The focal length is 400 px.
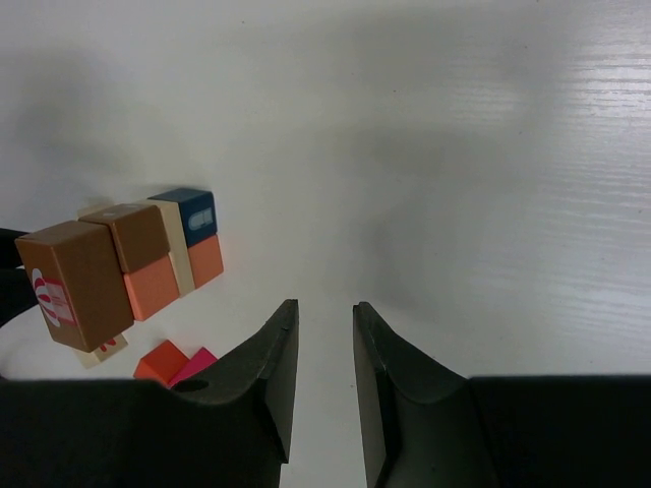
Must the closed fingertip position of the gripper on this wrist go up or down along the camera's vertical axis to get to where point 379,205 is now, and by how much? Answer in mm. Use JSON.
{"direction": "up", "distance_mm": 45}

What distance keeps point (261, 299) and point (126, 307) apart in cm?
9.0

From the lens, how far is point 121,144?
282 millimetres

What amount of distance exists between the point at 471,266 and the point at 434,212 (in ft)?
0.11

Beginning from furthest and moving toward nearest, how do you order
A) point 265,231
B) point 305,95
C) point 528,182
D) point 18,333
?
point 18,333
point 265,231
point 305,95
point 528,182

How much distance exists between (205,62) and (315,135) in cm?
8.0

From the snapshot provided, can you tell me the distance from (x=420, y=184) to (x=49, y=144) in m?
0.30

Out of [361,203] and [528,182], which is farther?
[361,203]

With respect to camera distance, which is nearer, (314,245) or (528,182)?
(528,182)

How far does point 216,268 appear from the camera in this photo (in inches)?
10.92

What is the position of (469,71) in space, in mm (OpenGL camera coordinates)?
(60, 79, -176)

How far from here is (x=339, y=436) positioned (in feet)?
0.98

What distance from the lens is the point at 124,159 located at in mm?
286

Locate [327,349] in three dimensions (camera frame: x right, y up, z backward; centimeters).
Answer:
(-0.4, -6.8, -27.1)

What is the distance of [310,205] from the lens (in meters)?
0.24

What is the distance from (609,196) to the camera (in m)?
0.17

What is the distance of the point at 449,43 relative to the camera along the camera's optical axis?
175 millimetres

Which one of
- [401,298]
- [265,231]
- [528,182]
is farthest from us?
[265,231]

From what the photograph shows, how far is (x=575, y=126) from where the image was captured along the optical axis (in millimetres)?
167

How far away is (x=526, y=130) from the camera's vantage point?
0.574 feet

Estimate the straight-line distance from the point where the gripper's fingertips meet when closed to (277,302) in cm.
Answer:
13.2

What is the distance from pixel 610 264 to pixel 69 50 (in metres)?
0.35

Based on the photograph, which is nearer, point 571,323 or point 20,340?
point 571,323

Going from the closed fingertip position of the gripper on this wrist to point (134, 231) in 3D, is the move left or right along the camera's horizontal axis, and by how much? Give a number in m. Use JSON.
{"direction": "left", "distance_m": 0.103}

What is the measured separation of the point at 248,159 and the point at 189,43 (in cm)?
7.3

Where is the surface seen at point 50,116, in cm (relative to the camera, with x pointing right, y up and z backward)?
(-21.7, 10.2, -30.3)

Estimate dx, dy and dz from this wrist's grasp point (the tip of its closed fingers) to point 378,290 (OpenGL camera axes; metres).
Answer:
(0.030, -0.003, -0.088)
